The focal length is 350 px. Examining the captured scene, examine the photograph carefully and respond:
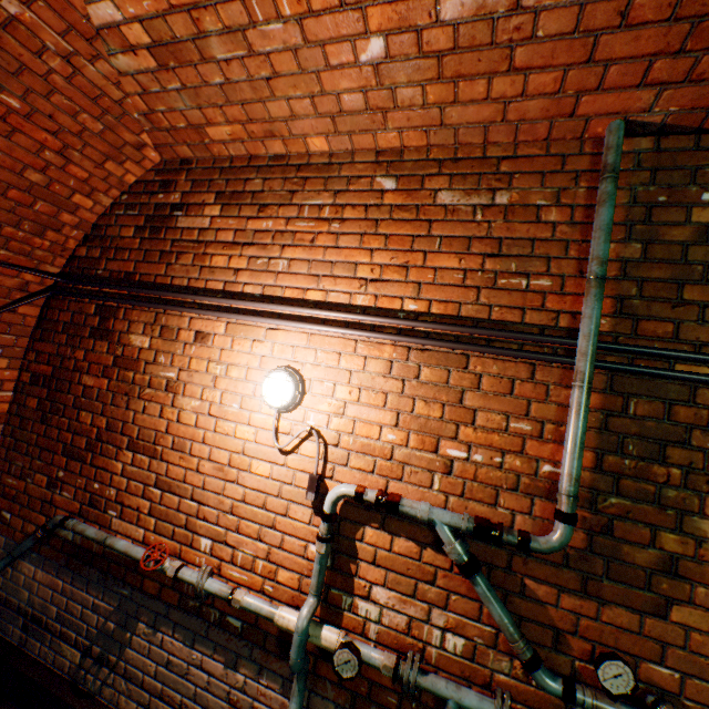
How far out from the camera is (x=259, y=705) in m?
1.99

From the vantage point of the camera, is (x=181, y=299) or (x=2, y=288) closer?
(x=181, y=299)

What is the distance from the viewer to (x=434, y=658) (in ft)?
5.73

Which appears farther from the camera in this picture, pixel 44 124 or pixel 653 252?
pixel 44 124

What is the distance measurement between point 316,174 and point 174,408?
1.83 metres

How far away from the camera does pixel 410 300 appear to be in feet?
6.58

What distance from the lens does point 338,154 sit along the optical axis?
2270 mm

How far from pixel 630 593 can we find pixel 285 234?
2583mm

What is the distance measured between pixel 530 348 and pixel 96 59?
9.48 feet

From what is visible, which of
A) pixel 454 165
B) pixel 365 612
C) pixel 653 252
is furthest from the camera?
pixel 454 165

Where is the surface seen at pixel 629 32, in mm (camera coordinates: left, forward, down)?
(-1078, 1389, -1261)

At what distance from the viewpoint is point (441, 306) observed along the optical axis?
6.39ft

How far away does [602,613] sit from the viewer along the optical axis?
1.56m

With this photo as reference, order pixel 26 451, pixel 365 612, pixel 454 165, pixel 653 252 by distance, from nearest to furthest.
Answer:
pixel 653 252 < pixel 365 612 < pixel 454 165 < pixel 26 451

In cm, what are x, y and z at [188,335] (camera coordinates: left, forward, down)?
(115, 247, -13)

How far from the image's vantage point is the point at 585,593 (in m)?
1.59

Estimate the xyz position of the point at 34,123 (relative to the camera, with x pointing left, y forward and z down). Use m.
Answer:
(1.99, 2.21, -1.44)

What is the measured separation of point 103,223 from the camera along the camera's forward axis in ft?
9.44

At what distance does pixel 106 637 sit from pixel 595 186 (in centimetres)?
400

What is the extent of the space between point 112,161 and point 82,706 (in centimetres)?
368

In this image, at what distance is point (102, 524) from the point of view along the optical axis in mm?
2498

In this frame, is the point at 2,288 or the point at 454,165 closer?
the point at 454,165

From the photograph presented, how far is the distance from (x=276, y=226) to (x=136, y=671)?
3005 millimetres
